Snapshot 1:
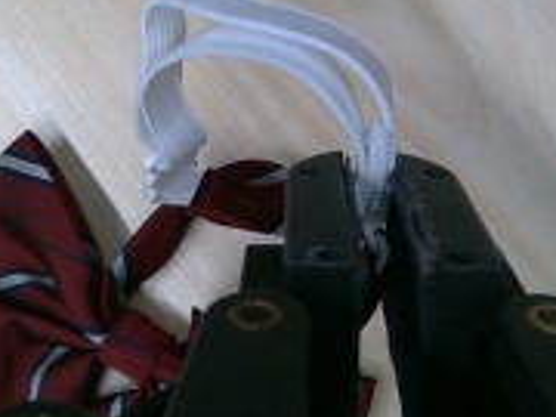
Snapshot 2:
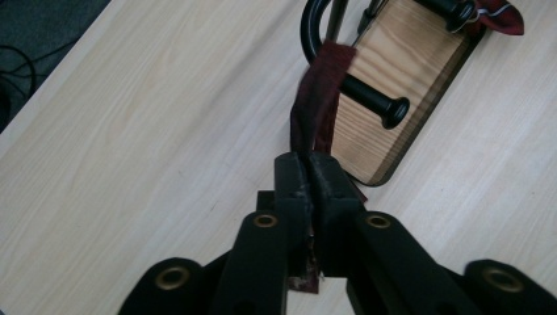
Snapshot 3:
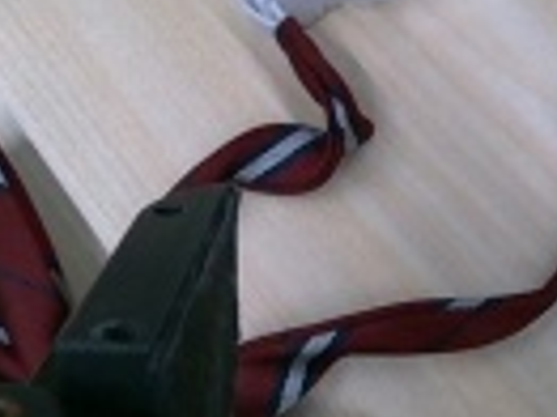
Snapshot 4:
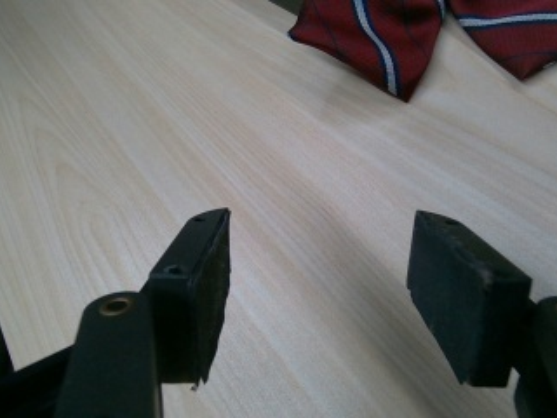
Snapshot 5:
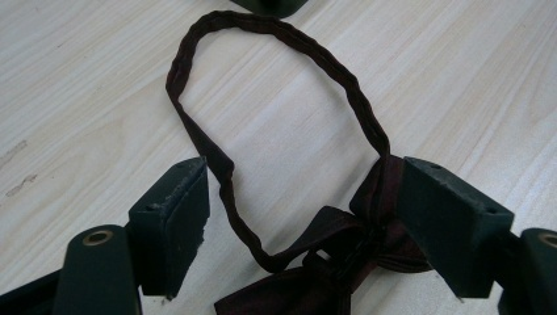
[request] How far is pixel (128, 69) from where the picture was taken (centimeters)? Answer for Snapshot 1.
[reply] About 19.7 centimeters
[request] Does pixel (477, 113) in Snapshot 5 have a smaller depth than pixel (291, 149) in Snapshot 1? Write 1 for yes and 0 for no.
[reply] 1
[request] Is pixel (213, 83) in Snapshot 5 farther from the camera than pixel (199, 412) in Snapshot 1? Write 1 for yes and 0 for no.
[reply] 1
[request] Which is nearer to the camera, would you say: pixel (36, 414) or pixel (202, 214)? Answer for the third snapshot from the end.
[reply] Pixel (36, 414)
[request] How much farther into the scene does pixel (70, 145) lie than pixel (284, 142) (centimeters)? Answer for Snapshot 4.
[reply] About 5.0 centimeters
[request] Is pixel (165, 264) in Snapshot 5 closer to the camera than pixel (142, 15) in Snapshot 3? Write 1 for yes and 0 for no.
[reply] 1
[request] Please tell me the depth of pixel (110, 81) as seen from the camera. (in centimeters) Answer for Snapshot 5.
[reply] About 18.8 centimeters
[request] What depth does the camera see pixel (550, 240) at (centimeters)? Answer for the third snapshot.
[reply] About 18.1 centimeters
